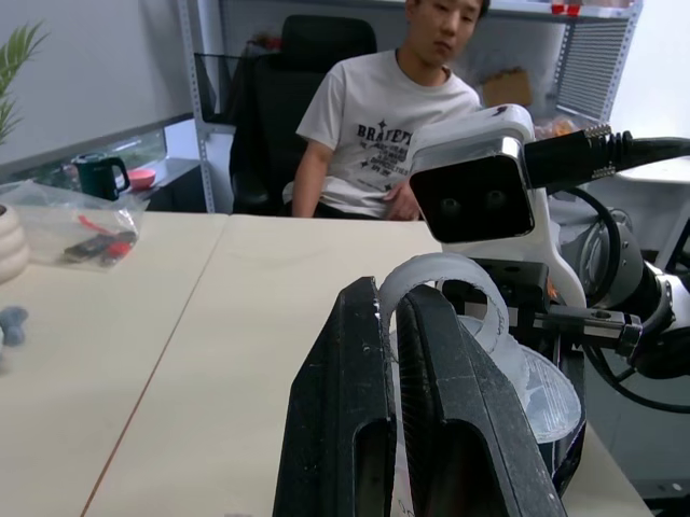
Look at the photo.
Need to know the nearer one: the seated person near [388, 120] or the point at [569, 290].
the point at [569, 290]
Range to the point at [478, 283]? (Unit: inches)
3.8 inches
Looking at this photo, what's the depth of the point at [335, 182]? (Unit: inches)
44.4 inches
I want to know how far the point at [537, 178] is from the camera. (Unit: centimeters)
16.4 centimeters
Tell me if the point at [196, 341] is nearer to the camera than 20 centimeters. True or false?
false
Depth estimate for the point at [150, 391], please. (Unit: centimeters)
35.6 centimeters
